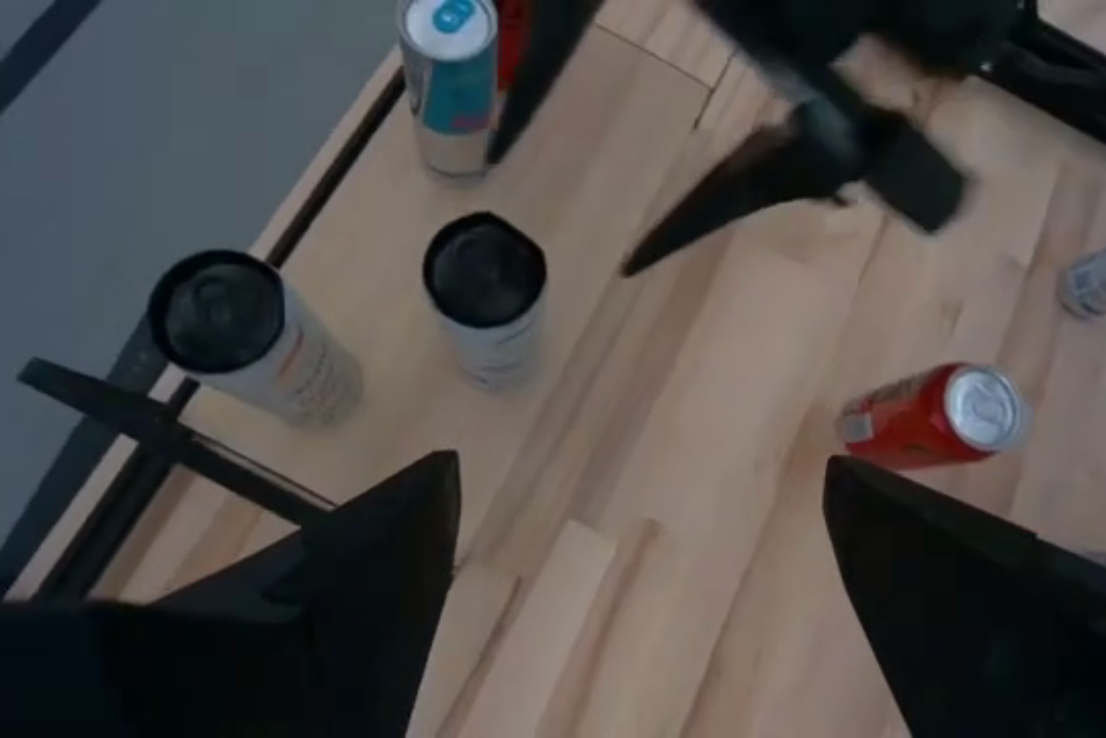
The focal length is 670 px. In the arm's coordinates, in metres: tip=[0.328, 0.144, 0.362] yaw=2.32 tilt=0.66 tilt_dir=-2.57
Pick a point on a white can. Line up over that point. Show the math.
White can: pixel (238, 331)
Spot straight below the gripper: (546, 561)
Error right in the image ≈ -0.139 m
Error up in the image ≈ 0.086 m
Image right, in the arm's axes = (cos(yaw), sin(yaw)) = (cos(2.32), sin(2.32)) = (-0.681, 0.732)
Image up, in the arm's axes = (-sin(yaw), cos(yaw)) = (-0.732, -0.681)
Move = error right · image right + error up · image up = -0.139 · (-0.681, 0.732) + 0.086 · (-0.732, -0.681) = (0.032, -0.160) m
Goal = tip + move = (0.328, 0.144) + (0.032, -0.160) = (0.360, -0.016) m
Length of the move = √(0.032² + (-0.160)²) = 0.163 m
Lined up before moving (within 0.02 m)? 0.163 ≥ 0.02, so no
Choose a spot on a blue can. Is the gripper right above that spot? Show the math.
Blue can: pixel (439, 50)
Spot straight below the gripper: (546, 561)
Error right in the image ≈ -0.071 m
Error up in the image ≈ 0.251 m
Image right, in the arm's axes = (cos(yaw), sin(yaw)) = (cos(2.32), sin(2.32)) = (-0.681, 0.732)
Image up, in the arm's axes = (-sin(yaw), cos(yaw)) = (-0.732, -0.681)
Move = error right · image right + error up · image up = -0.071 · (-0.681, 0.732) + 0.251 · (-0.732, -0.681) = (-0.135, -0.223) m
Goal = tip + move = (0.328, 0.144) + (-0.135, -0.223) = (0.193, -0.079) m
Length of the move = √((-0.135)² + (-0.223)²) = 0.261 m
Lined up (within 0.02 m)? 0.261 ≥ 0.02, so no
